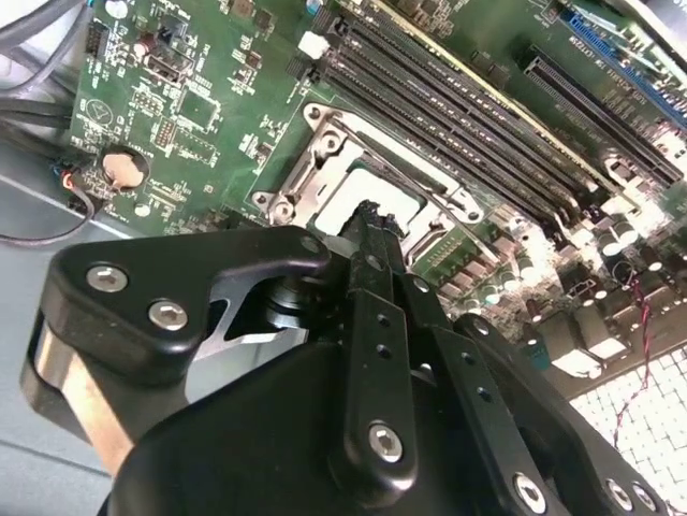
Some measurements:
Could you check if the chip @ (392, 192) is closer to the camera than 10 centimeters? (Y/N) N
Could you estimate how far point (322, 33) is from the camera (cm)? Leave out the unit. 15.4
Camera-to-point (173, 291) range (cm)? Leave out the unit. 7.5
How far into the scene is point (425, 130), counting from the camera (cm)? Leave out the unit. 18.7
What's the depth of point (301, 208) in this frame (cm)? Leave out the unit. 21.5
